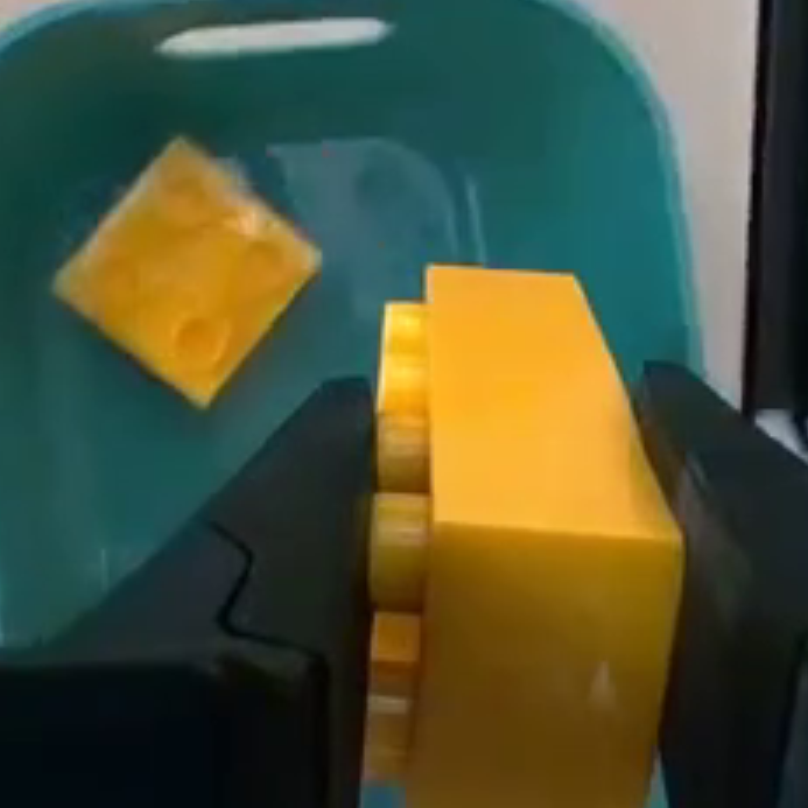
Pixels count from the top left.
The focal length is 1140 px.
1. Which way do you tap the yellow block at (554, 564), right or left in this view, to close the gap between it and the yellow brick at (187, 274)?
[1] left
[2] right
[1]
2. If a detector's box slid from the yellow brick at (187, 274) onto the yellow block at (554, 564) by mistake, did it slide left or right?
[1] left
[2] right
[2]
